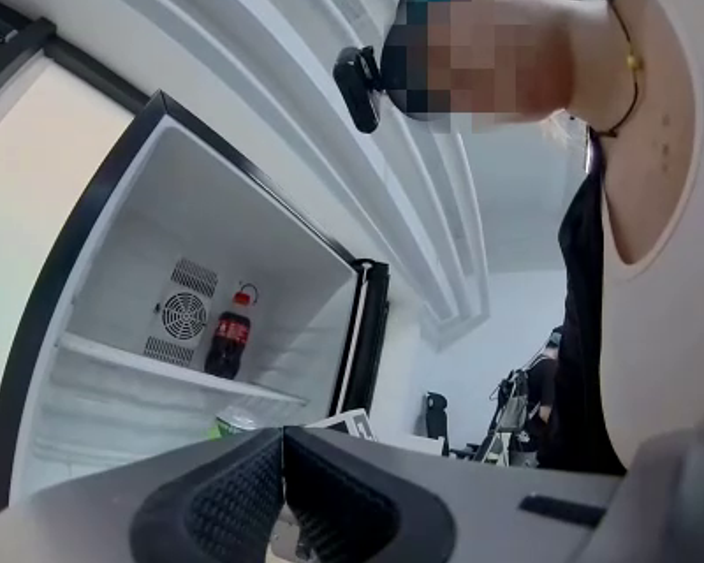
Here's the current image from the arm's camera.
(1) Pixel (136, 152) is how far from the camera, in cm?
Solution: 17.0
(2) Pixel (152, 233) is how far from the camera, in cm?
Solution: 34.4
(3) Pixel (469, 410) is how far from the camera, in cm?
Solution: 244.2
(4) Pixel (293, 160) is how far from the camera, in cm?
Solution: 98.3
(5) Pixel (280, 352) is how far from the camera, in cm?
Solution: 47.3
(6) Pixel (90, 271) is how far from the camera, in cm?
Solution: 25.6
